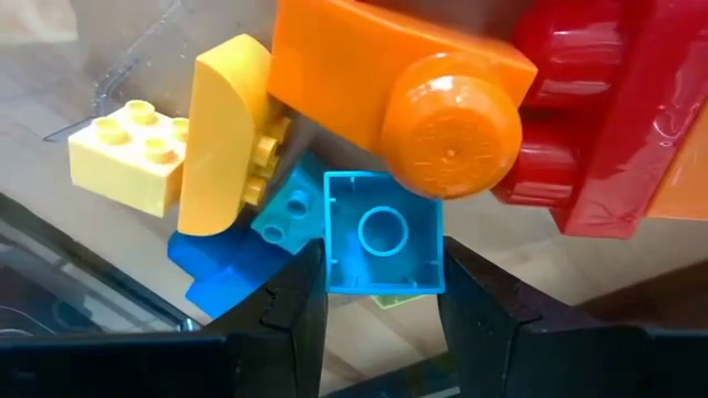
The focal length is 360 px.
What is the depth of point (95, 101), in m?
0.141
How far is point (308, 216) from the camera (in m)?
0.122
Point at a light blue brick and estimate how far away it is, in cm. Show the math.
Pixel: (383, 248)
Opposite edges: (384, 174), (384, 294)
Span in the image = 294 − 174 = 120 px
Actual span ≈ 3.1 cm
Distance from the camera = focal length × actual span / span in the image = 360 × 3.1 / 120 = 9.3 cm
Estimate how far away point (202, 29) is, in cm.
12.0
